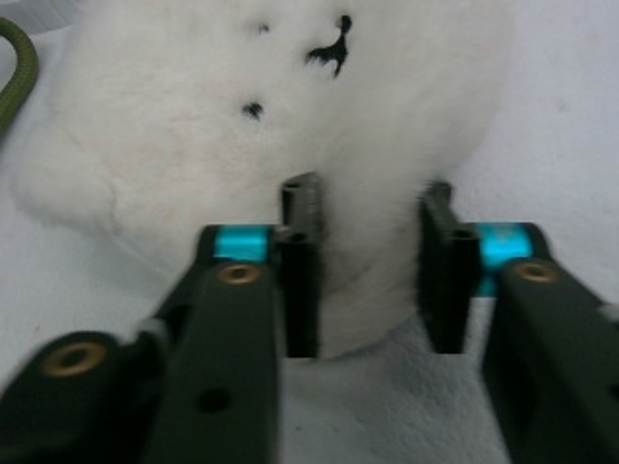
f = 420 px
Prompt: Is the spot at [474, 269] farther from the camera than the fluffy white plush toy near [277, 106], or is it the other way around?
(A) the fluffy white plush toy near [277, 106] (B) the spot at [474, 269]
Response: A

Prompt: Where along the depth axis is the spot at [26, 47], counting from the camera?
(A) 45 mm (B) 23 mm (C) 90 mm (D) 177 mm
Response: D

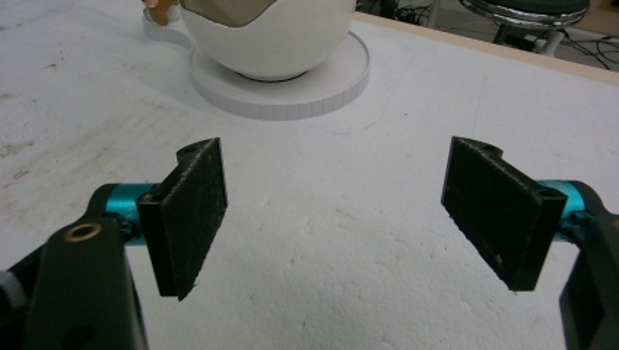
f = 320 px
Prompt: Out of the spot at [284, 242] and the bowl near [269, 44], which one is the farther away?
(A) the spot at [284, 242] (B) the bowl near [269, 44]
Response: B

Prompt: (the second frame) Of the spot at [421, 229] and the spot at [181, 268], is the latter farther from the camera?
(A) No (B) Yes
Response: A

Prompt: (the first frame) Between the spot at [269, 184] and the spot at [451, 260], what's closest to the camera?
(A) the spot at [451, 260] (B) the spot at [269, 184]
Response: A

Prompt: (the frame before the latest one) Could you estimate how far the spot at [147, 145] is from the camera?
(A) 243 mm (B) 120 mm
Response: B

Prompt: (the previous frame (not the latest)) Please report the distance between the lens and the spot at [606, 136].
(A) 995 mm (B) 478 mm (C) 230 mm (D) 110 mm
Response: D

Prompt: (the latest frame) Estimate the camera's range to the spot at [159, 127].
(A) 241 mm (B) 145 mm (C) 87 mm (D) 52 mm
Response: A

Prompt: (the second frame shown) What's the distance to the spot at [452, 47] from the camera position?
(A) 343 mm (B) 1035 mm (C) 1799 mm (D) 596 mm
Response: A

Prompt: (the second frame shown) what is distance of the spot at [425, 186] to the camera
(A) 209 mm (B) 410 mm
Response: A

